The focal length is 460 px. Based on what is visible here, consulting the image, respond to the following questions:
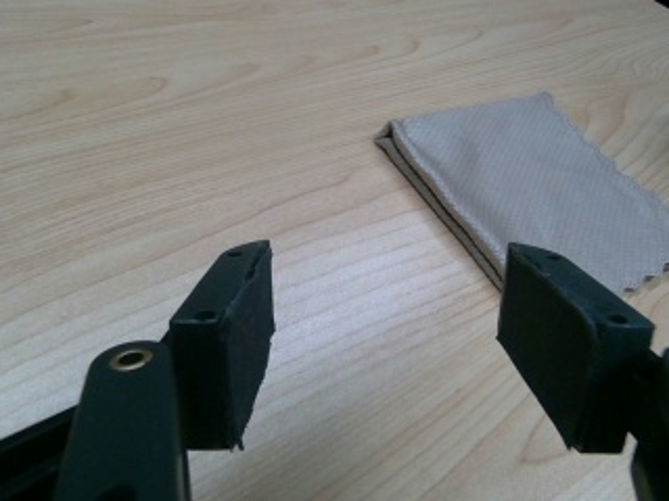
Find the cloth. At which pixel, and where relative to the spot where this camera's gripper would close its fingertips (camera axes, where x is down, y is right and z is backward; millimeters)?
(544, 193), offset (-36, 93, -110)

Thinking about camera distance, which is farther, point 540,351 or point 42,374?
point 42,374

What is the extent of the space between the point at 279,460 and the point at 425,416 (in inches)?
1.86

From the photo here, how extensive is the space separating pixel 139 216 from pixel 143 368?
4.71 inches

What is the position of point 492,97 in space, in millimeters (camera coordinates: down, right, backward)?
(-94, 97, -275)

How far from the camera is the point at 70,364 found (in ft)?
0.44

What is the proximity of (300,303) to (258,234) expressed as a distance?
34 millimetres

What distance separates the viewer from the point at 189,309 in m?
0.07

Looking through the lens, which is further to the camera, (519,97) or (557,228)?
(519,97)

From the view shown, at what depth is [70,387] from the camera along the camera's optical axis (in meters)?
0.13

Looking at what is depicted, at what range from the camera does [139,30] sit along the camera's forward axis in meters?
0.25

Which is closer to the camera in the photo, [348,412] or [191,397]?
[191,397]

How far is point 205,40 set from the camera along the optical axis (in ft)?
0.84

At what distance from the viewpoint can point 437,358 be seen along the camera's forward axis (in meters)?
0.16

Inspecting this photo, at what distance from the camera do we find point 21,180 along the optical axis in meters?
0.17

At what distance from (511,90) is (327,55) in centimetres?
11.8

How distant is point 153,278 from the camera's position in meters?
0.16

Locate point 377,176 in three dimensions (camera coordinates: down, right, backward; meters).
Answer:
(-0.034, 0.020, -0.209)
